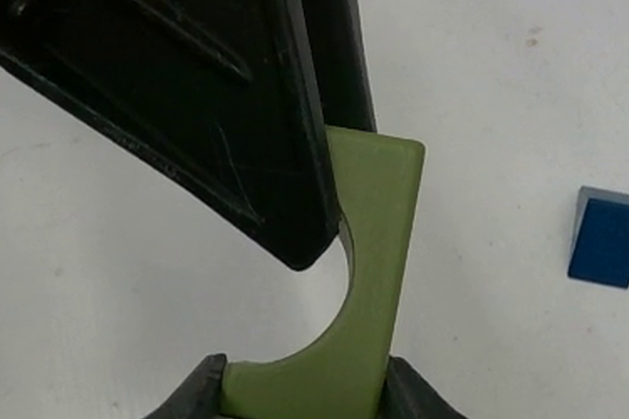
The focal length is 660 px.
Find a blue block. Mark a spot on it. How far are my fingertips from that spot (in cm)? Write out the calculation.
Where the fingertips would meet: at (307, 356), depth ≈ 14.9 cm
Blue block: at (608, 237), depth ≈ 32.1 cm
Ahead = object depth - fingertip depth = 32.1 - 14.9 = 17.2 cm
Right of the fingertips ≈ 14.5 cm
Down from the fingertips ≈ -3.7 cm
Straight-line distance = √(ahead² + right² + down²) = √(17.2² + 14.5² + (-3.7)²) = 22.8 cm
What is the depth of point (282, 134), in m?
0.12
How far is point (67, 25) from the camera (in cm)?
12.0
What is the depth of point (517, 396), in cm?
30.0
